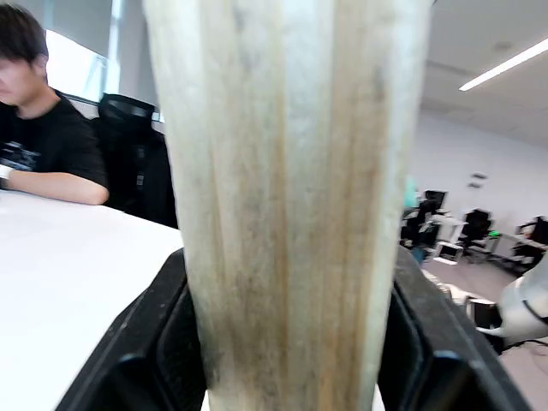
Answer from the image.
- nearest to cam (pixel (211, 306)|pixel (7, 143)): pixel (211, 306)
